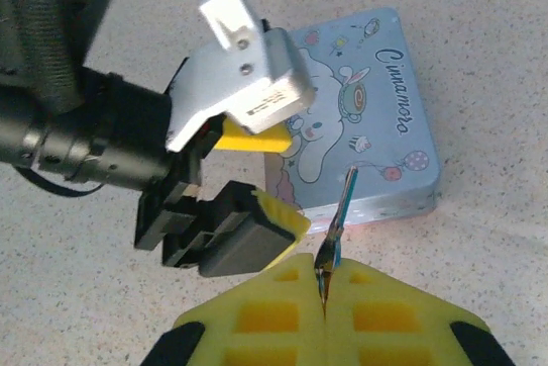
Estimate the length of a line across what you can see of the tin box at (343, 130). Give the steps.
Physical size ≈ 18.0 cm
Opposite edges: (320, 24), (364, 223)
Size in pixels = √((364 − 320)² + (223 − 24)²) = 204 px
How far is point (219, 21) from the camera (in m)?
0.190
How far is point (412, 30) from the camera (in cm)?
43.0
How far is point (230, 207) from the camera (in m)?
0.199
